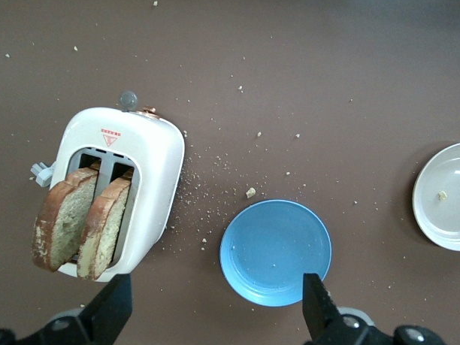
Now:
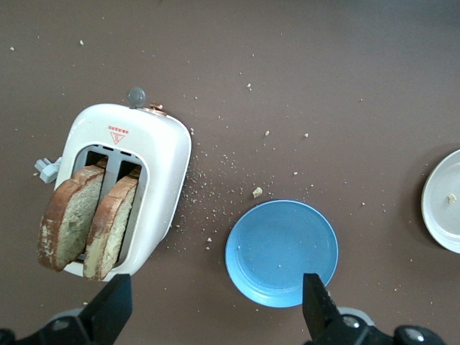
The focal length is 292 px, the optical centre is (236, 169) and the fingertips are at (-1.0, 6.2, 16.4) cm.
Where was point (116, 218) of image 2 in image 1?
[108, 218]
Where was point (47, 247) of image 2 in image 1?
[41, 247]
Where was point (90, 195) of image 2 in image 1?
[84, 197]
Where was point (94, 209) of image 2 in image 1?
[87, 210]
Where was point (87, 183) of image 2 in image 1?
[80, 184]
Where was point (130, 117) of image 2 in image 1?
[122, 120]
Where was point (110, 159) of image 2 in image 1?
[103, 161]
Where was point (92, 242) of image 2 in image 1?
[84, 241]
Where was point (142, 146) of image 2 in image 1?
[134, 149]
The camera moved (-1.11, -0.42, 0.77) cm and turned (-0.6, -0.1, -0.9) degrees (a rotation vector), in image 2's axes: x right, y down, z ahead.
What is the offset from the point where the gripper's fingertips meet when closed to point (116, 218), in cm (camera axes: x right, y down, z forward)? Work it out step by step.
In image 1: (108, 218)
Lens distortion: small
With the camera's turn undone = (108, 218) rotated by (0.6, 0.1, 0.9) degrees = (108, 213)
Parallax in x = 108 − 116 = -8 px, too small to triangulate
Depth by eye ≈ 29.9 cm
Right of the camera = (x − centre x) × depth ÷ focal length = (116 − 236) × 29.9 ÷ 292 = -12.3 cm
Down from the camera = (y − centre y) × depth ÷ focal length = (218 − 169) × 29.9 ÷ 292 = 5.0 cm
Offset = (right, down, depth) − fingertips = (-12.3, 5.0, 29.9) − (-1.0, 6.2, 16.4) = (-11.3, -1.2, 13.5) cm
Between the fingers? no
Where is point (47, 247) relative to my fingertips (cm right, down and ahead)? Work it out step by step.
In image 1: (41, 247)
Lens distortion: small
With the camera's turn undone = (41, 247) rotated by (0.6, 0.1, 0.9) degrees = (41, 241)
Parallax in x = 41 − 47 = -6 px, too small to triangulate
Depth by eye ≈ 28.4 cm
Right of the camera ≈ -18.6 cm
Down from the camera ≈ 7.7 cm
Offset = (right, down, depth) − fingertips = (-18.6, 7.7, 28.4) − (-1.0, 6.2, 16.4) = (-17.6, 1.5, 12.0) cm
Between the fingers? no
